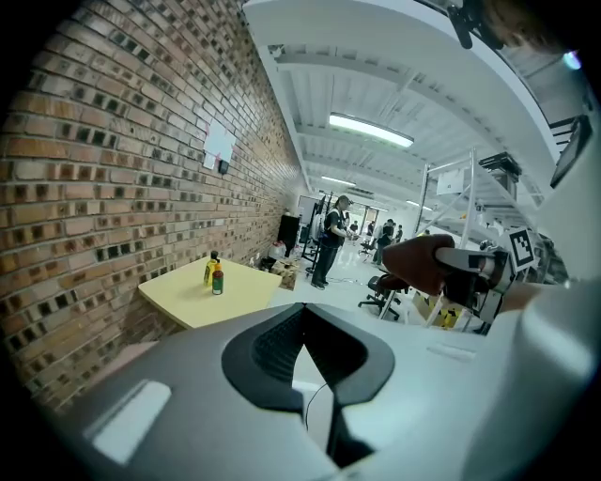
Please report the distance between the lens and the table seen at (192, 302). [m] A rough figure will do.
0.51 metres.

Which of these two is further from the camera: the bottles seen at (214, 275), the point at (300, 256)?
My answer is the point at (300, 256).

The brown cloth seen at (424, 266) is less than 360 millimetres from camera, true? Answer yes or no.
yes

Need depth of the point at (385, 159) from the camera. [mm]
It's about 2866 millimetres away.

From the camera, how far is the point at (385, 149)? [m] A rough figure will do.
It's 2.28 metres away.

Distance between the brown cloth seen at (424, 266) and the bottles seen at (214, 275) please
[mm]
Straight line: 749 millimetres.

